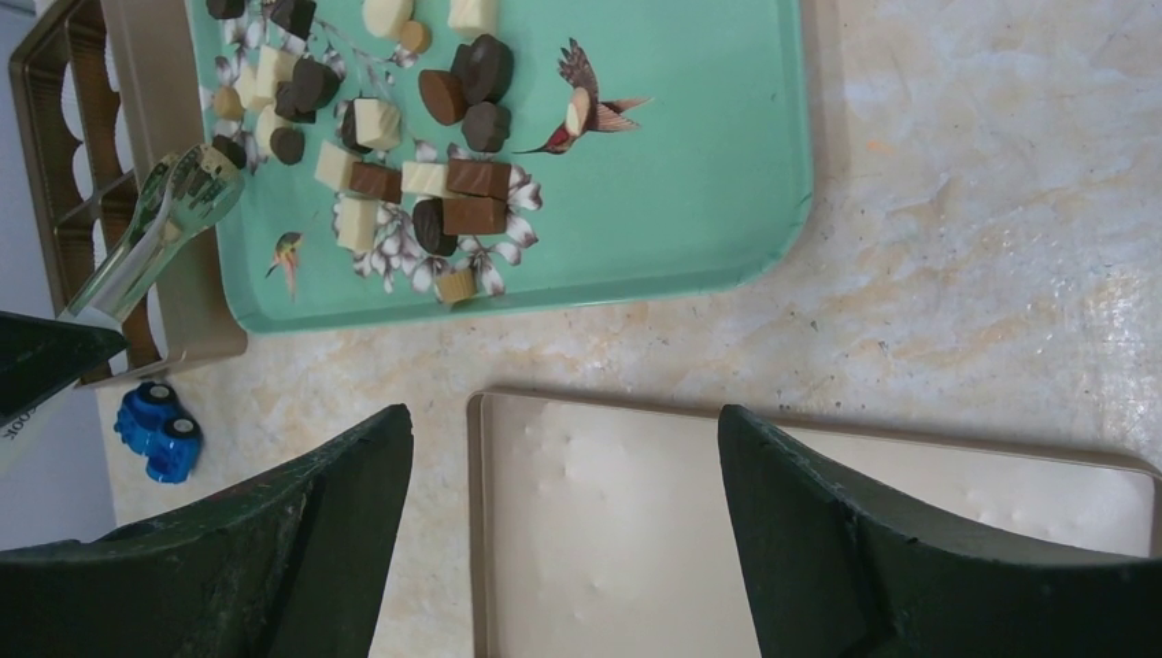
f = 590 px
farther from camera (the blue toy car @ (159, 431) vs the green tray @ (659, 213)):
blue toy car
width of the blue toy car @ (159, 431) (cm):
6
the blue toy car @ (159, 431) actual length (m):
0.10
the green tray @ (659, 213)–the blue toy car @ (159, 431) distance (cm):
51
